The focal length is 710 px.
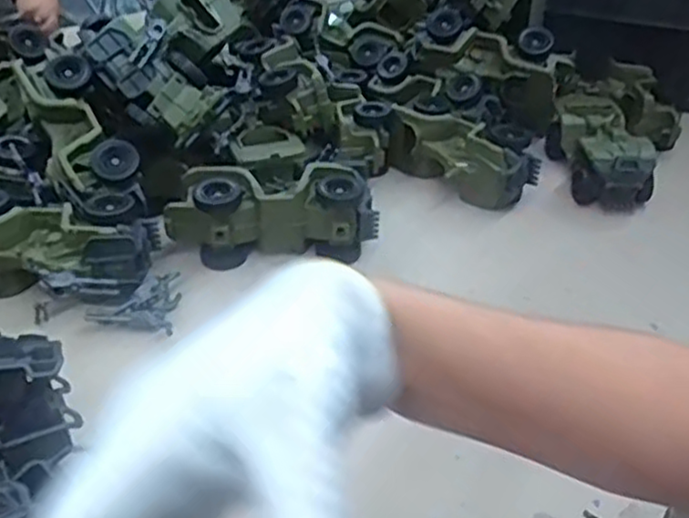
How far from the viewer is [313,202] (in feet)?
2.186

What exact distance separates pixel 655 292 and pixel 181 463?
0.740 metres

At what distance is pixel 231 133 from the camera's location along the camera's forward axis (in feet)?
2.480

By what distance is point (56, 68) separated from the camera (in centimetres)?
69.4

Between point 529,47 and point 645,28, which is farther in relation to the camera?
point 645,28

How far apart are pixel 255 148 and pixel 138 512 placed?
1.948ft

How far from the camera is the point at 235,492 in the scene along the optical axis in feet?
0.658

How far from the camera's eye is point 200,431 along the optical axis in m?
0.208

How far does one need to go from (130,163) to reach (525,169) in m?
0.404

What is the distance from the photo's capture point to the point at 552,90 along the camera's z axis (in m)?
0.846

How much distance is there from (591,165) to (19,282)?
58.1 centimetres

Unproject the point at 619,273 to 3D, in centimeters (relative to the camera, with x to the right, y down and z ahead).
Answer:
(30.9, 1.6, 79.5)

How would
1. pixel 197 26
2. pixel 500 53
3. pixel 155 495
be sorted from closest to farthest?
1. pixel 155 495
2. pixel 197 26
3. pixel 500 53

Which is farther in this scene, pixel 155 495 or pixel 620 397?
pixel 620 397

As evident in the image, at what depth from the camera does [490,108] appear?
0.860 meters

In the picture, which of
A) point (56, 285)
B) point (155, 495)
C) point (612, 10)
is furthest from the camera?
point (612, 10)

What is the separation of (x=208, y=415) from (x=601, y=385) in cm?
15.9

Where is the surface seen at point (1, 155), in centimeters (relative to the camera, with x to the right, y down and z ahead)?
(-34.1, -10.3, 70.3)

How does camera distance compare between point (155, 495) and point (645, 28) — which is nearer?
point (155, 495)

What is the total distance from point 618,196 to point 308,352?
62.2cm

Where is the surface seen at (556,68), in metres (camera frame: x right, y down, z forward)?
(0.254, -0.228, 0.848)

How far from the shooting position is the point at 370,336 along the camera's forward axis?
10.16 inches

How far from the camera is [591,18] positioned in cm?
106.2
